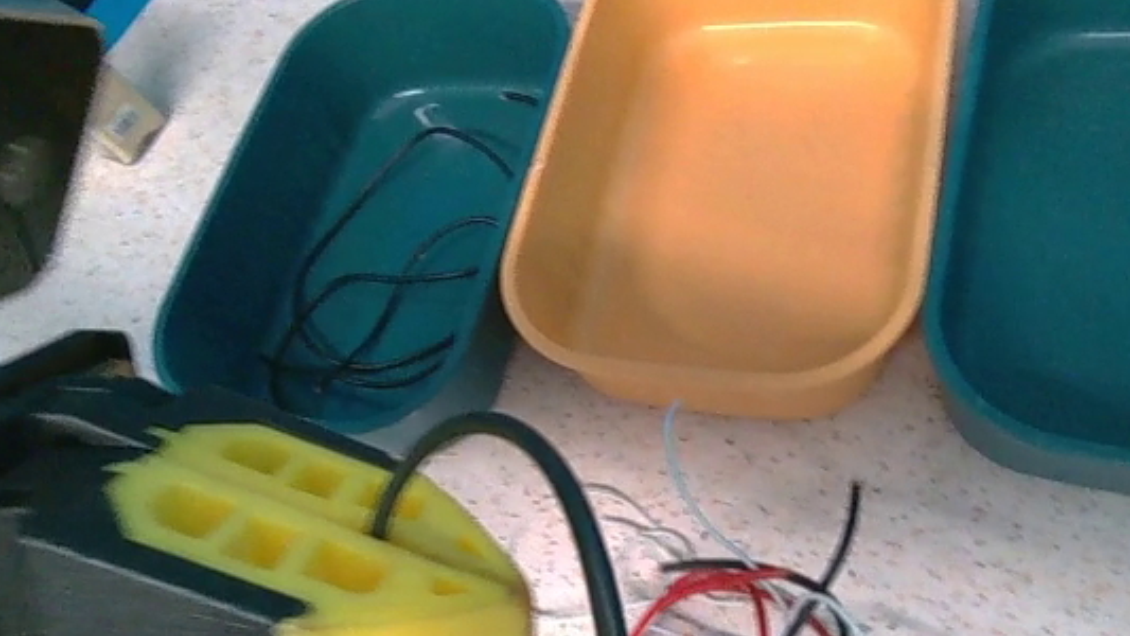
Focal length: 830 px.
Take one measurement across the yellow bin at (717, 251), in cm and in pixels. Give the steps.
Actual size ≈ 16.4 cm
Edges: (548, 121), (937, 174)
Size in pixels = √((937 - 548)² + (174 - 121)²) = 393 px
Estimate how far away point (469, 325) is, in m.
0.332
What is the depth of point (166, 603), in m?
0.102
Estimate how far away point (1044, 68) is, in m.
0.380
